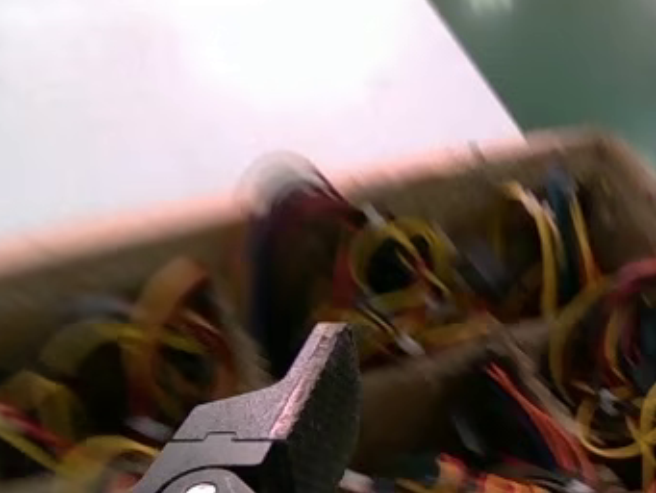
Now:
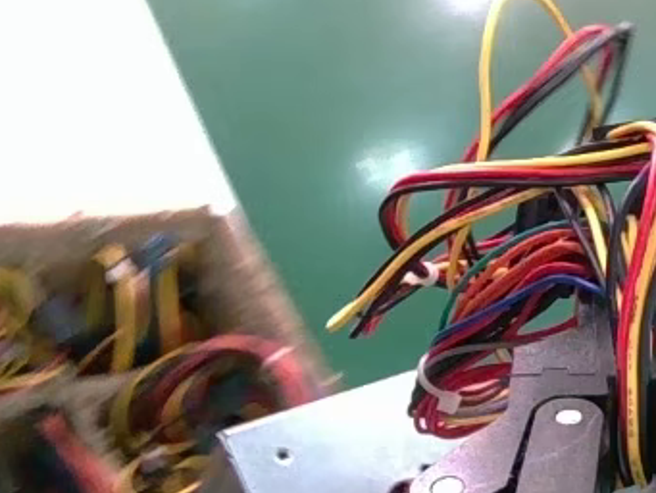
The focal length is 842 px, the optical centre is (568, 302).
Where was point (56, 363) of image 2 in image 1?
[480, 310]
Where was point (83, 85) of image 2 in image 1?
[397, 92]
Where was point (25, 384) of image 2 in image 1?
[458, 334]
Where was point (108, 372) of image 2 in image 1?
[540, 314]
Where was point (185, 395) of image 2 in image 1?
[619, 332]
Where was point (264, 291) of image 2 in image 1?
out of view
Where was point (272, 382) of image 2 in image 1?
out of view
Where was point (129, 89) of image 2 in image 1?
[436, 89]
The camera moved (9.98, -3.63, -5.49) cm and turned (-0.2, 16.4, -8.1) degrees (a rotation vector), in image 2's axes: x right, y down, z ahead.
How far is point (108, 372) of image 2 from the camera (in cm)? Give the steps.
Match in image 1: (540, 314)
Lens distortion: small
With the camera's turn undone = (540, 314) rotated by (0.2, -16.4, 8.1) degrees = (289, 290)
Parallax in x = 289 - 108 = 181 px
Pixels from centre = 289 - 568 = -279 px
Depth = (focal length · move right - pixels from centre · move ahead) / parallax = (842 · 9.98 - (-279) · (-5.49)) / 181 = (8403.16 - 1531.71) / 181 = 6871.45 / 181 = 38.0 cm
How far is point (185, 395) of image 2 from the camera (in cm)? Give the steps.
Match in image 1: (619, 332)
Lens distortion: small
With the camera's turn undone = (619, 332) rotated by (0.2, -16.4, 8.1) degrees = (371, 319)
Parallax in x = 371 - 185 = 186 px
Pixels from centre = 371 - 568 = -197 px
Depth = (focal length · move right - pixels from centre · move ahead) / parallax = (842 · 9.98 - (-197) · (-5.49)) / 186 = (8403.16 - 1081.53) / 186 = 7321.63 / 186 = 39.4 cm
